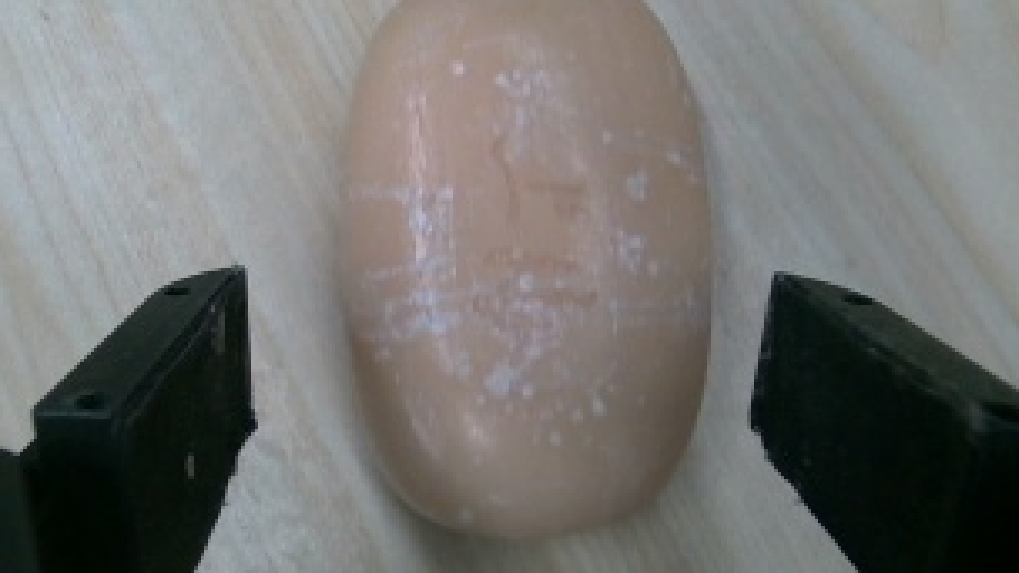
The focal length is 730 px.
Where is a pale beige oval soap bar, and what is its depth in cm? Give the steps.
Position in the image: (524, 239)
Edges: (340, 249), (708, 249)
Apparent span = 708 − 340 = 368 px
Real span ≈ 5.6 cm
Distance from the camera = focal length × real span / apparent span = 730 × 5.6 / 368 = 11.1 cm
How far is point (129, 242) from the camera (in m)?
0.135
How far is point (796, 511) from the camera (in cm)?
12.8
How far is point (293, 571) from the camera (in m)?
0.132
